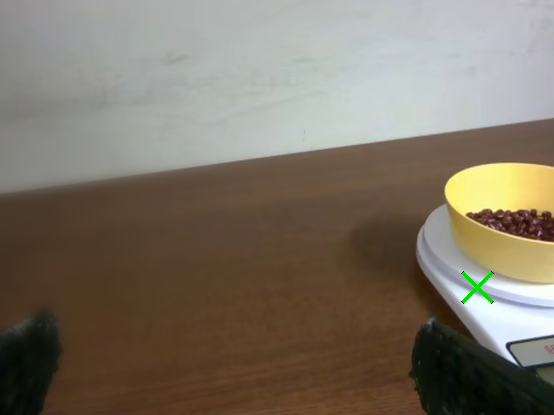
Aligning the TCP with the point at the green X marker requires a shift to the right.
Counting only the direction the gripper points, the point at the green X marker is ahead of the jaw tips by 16.3 cm.
